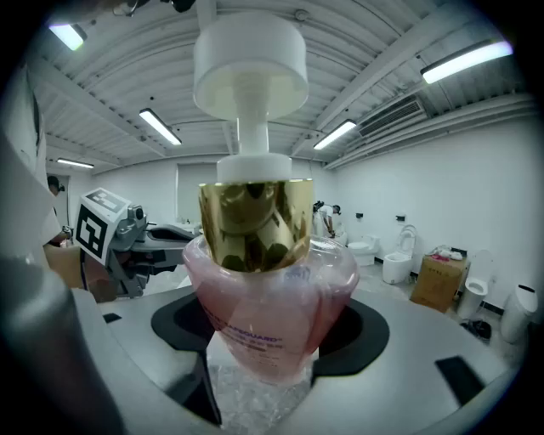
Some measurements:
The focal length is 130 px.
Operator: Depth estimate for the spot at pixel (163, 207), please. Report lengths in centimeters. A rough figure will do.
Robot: 283 cm
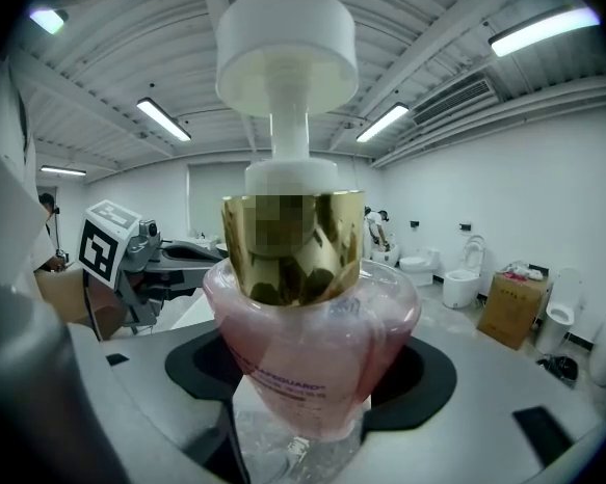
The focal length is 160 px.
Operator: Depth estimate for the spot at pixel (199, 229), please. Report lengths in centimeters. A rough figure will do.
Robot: 315 cm
